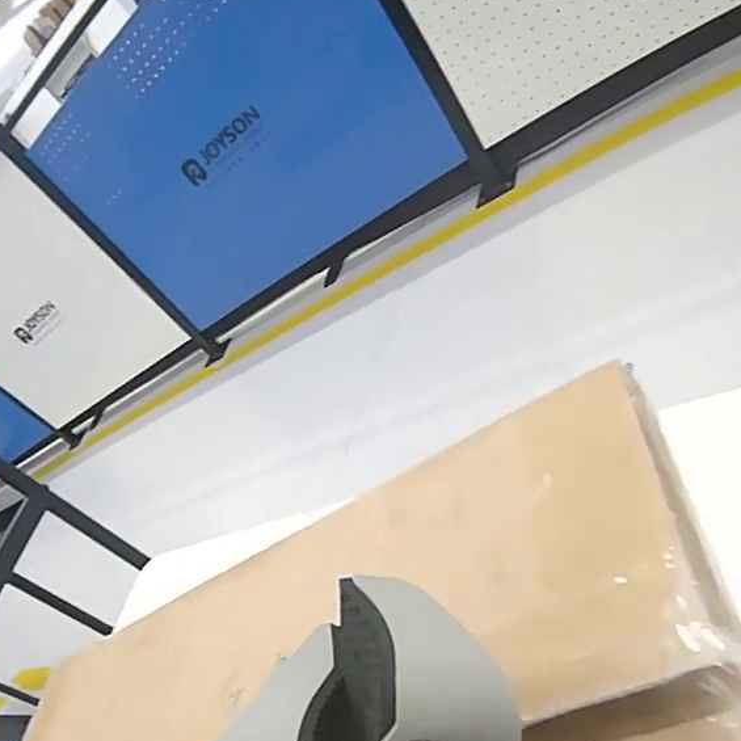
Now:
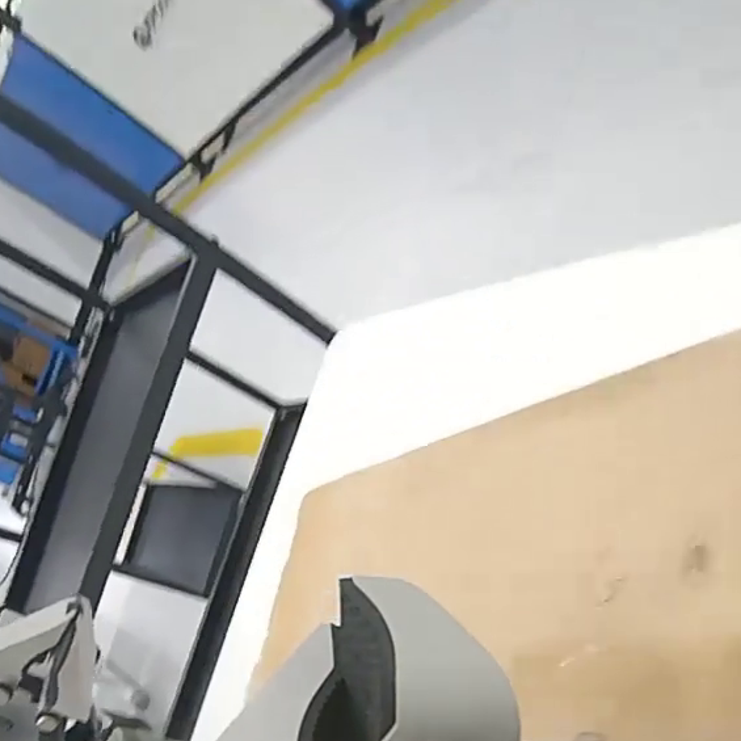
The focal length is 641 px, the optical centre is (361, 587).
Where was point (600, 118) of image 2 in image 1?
[406, 413]
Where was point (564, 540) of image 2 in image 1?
[217, 667]
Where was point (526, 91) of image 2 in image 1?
[350, 392]
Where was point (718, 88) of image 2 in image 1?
[490, 394]
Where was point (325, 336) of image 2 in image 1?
[139, 563]
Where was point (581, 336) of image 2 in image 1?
hidden
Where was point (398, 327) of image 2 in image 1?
[200, 557]
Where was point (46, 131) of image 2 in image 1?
out of view
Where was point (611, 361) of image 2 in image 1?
hidden
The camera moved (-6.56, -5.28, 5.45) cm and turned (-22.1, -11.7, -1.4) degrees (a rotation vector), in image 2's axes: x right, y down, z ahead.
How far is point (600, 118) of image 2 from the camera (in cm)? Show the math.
In image 1: (406, 413)
Lens distortion: too large to triangulate
Estimated depth ≈ 140.2 cm
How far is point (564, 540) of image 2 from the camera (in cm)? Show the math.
In image 1: (217, 667)
Lens distortion: small
Without the rotation = (217, 667) rotated by (22.1, 11.7, 1.4) degrees = (351, 414)
Shift in x = 351 - 564 = -213 px
Pixels from centre = 351 - 361 = -10 px
Depth = (focal length · move right - pixels from centre · move ahead) / shift = (641 · (-6.56) - (-10) · 5.45) / (-213) = (-4204.96 - (-54.5)) / (-213) = -4150.46 / (-213) = 19.5 cm
